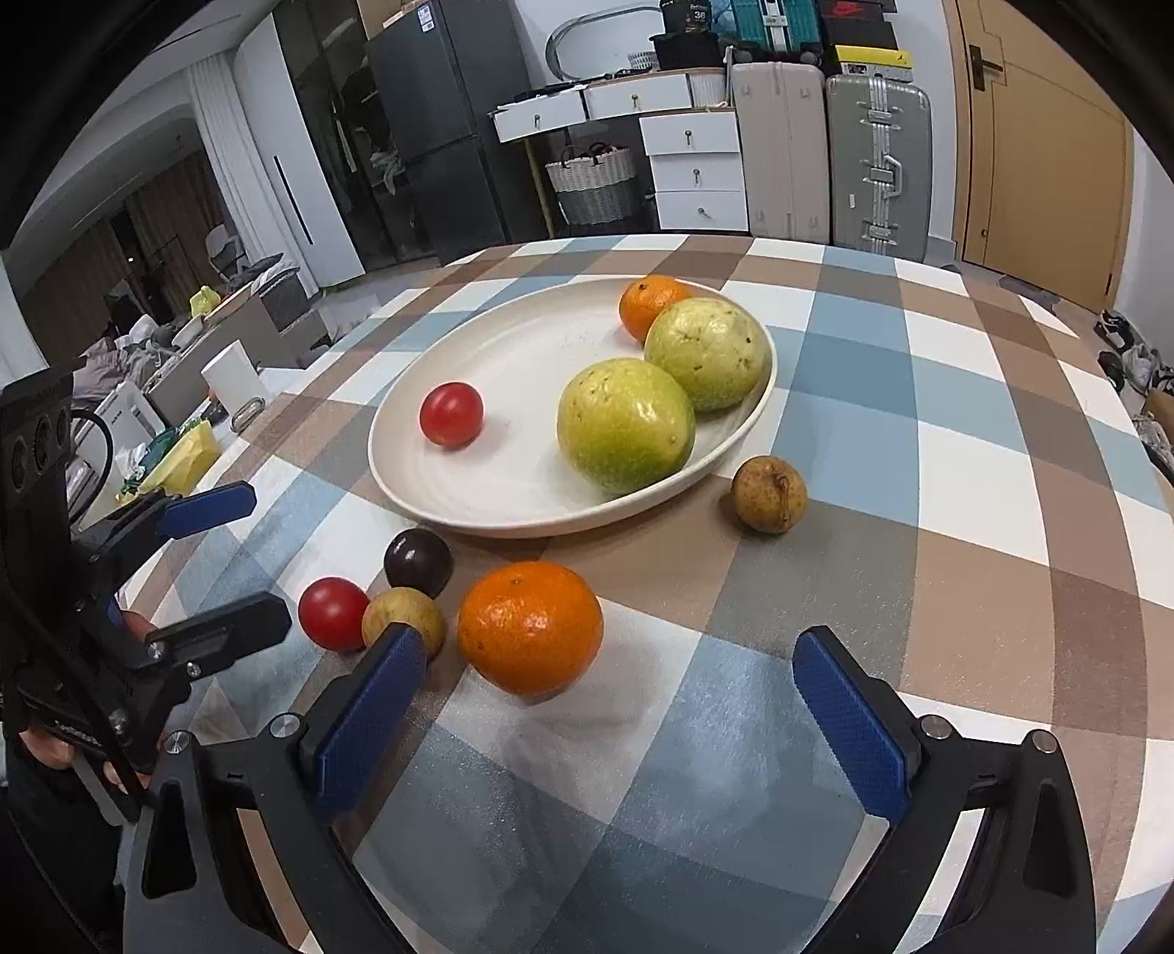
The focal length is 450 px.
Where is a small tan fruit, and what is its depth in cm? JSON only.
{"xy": [768, 488], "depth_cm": 12.2}
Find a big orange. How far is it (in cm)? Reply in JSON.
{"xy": [532, 621], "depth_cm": 9.9}
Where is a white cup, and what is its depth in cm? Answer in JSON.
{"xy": [242, 379], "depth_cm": 48.7}
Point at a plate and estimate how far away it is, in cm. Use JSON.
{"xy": [503, 485], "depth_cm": 16.9}
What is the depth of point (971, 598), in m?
0.103
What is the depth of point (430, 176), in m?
1.825
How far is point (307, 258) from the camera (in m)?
2.577
